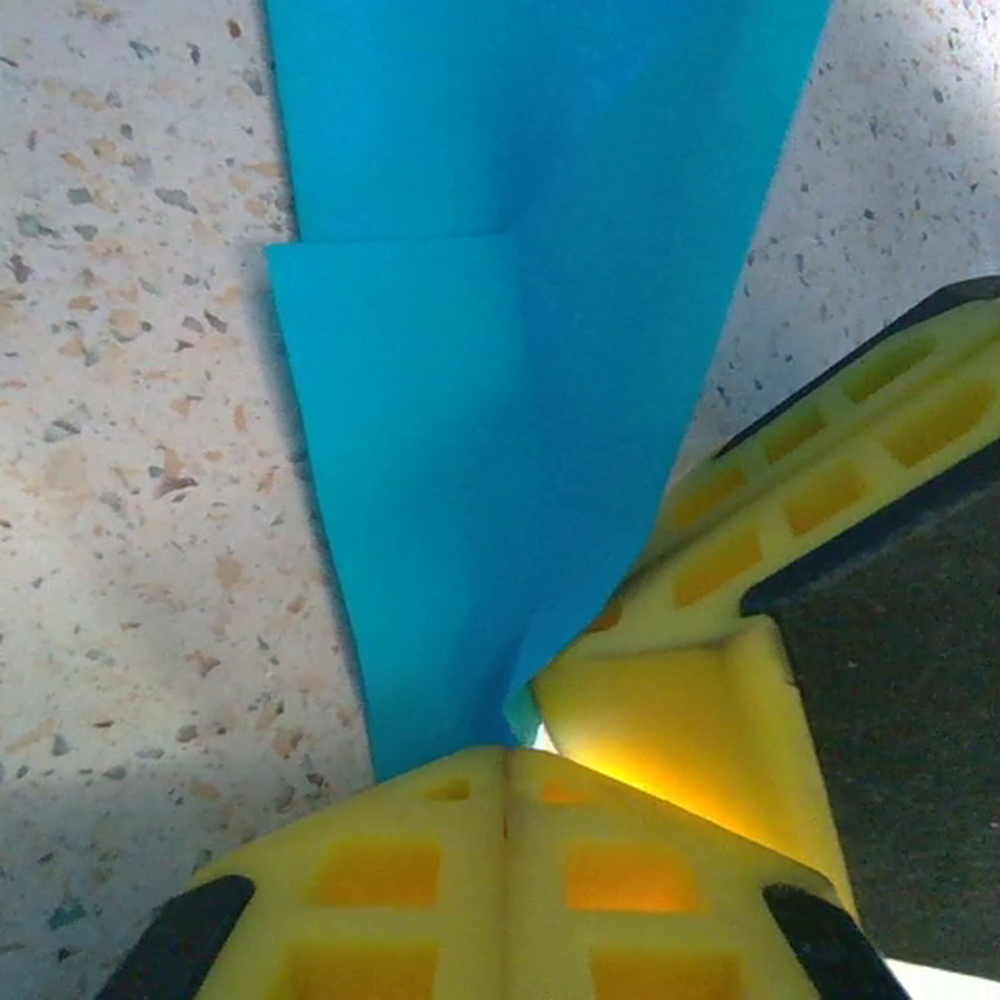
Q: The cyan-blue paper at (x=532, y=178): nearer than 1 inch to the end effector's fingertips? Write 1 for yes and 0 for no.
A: 0
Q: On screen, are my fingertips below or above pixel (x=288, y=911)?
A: above
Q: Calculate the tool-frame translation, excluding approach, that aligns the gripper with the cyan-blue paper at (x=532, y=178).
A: 0.3 cm right and 6.1 cm up
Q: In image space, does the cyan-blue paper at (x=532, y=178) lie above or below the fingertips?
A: above
